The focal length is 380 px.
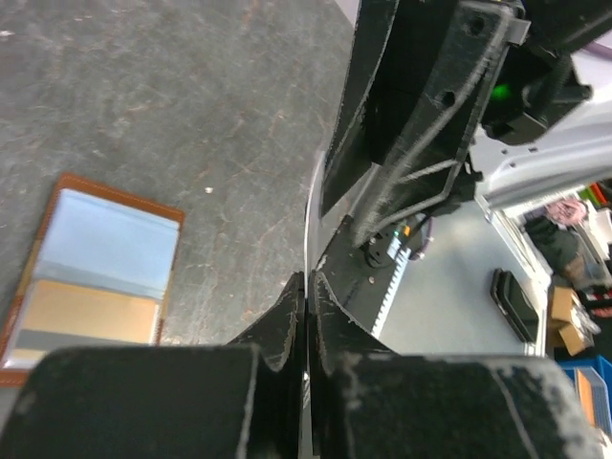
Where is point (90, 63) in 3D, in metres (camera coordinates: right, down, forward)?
(-0.202, -0.152, 0.338)

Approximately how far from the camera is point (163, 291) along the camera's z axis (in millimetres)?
320

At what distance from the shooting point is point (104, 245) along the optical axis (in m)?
0.297

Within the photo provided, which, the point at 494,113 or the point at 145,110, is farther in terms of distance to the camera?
the point at 145,110

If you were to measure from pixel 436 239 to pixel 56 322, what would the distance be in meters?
0.554

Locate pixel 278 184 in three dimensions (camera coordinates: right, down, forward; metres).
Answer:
(-0.039, -0.056, 0.449)

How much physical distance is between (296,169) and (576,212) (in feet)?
2.755

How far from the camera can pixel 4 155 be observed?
27.8 centimetres

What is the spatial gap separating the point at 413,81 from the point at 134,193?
25.8cm

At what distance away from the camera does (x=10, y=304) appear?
25.7 centimetres

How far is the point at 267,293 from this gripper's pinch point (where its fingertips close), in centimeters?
25.6

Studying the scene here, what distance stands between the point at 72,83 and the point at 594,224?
1251 millimetres

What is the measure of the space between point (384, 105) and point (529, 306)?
2.390 ft

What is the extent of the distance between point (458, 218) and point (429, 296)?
0.678 ft

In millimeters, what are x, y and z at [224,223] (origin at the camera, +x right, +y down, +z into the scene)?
(-90, -8, 386)

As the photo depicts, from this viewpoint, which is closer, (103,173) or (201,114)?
(103,173)

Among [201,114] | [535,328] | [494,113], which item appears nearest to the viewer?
[494,113]

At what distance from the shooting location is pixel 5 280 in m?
0.259

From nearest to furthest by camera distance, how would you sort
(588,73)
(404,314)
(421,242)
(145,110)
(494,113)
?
(494,113), (588,73), (145,110), (404,314), (421,242)

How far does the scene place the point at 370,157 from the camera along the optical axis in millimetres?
234

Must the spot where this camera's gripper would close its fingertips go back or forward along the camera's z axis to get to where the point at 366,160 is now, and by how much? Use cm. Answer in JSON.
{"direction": "forward", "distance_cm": 8.2}

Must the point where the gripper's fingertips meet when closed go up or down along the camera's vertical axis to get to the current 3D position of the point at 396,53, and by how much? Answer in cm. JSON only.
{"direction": "up", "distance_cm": 11.1}

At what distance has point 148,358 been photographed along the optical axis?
0.033 m

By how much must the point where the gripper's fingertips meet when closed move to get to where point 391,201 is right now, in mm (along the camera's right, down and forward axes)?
(41, -34, 32)

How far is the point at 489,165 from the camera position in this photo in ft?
1.449

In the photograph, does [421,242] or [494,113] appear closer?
[494,113]

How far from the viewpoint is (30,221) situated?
0.909 ft
